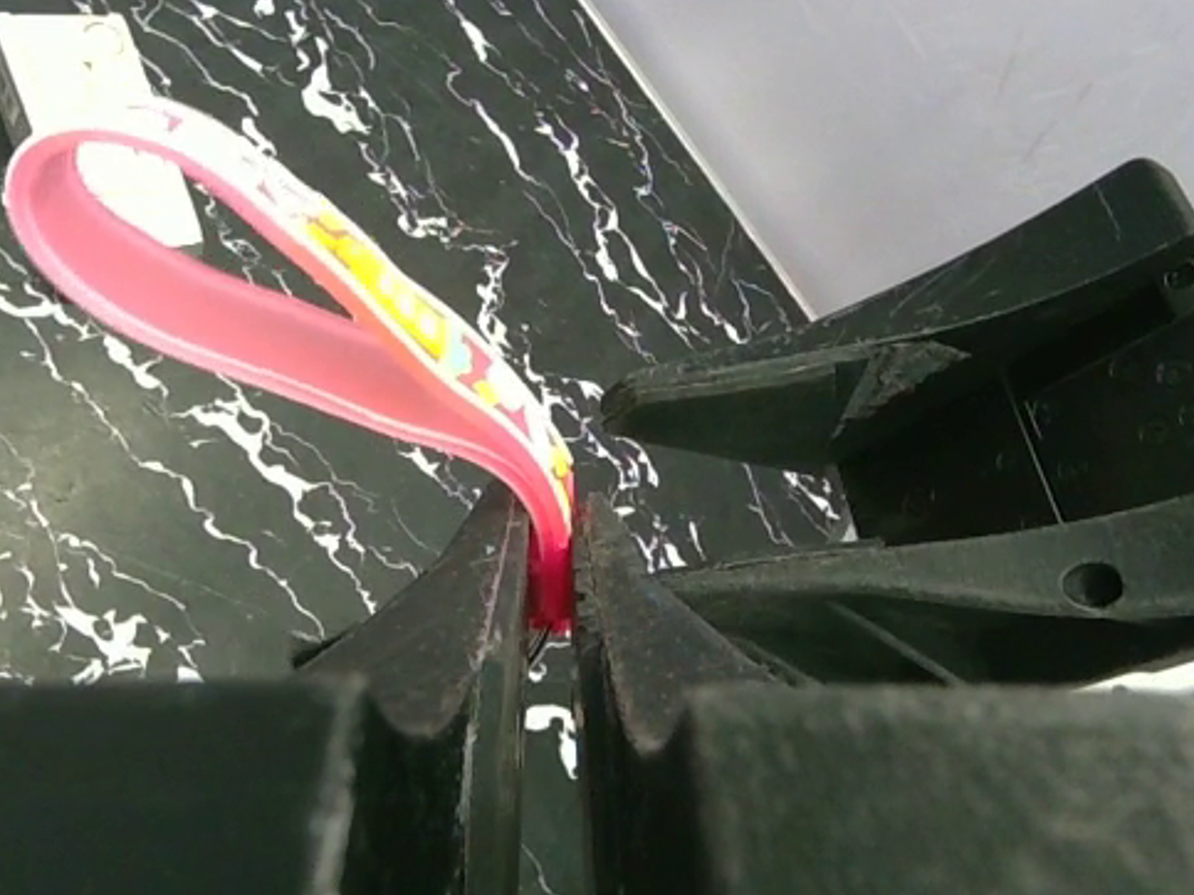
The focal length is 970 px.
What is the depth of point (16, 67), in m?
0.39
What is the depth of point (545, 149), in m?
0.61
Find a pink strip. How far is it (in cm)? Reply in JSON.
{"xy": [433, 389], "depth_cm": 11.6}
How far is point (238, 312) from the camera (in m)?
0.11
